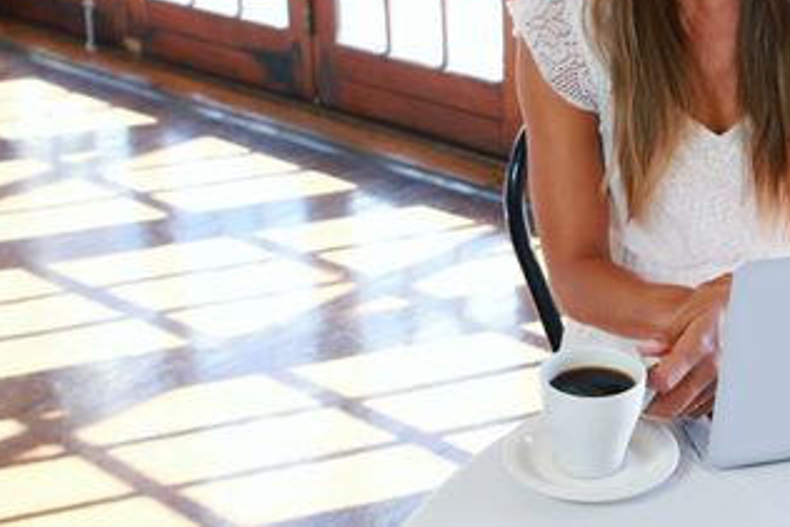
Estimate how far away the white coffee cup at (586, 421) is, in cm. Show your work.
Opposite edges: (592, 346), (592, 479)
Actual size ≈ 9.9 cm
Apparent size = 479 - 346 = 133 px
Focal length ≈ 1590 px
Depth = focal length × actual size / apparent size = 1590 × 9.9 / 133 = 118.4 cm
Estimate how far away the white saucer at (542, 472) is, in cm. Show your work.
Opposite edges: (503, 461), (681, 461)
Actual size ≈ 13.6 cm
Apparent size = 681 - 503 = 178 px
Depth = focal length × actual size / apparent size = 1590 × 13.6 / 178 = 121.5 cm
